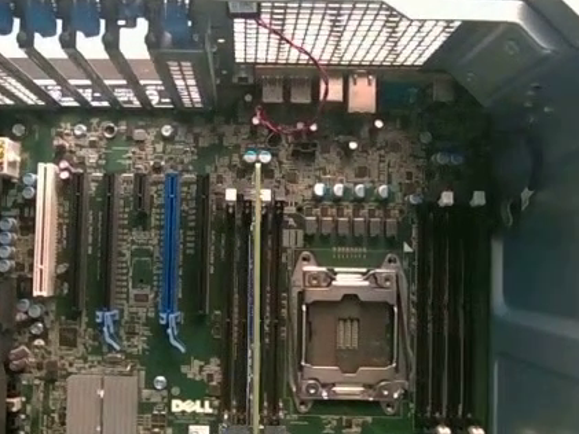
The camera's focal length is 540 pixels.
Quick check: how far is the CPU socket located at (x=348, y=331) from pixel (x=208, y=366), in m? approx 0.094 meters
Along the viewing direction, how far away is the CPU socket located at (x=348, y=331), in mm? Around 354 millimeters.
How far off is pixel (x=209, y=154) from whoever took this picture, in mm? Maybe 358 millimeters.
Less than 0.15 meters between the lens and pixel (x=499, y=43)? Nope.
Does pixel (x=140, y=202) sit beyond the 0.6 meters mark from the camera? Nope.
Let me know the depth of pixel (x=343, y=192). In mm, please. Its depth is about 357 millimeters.
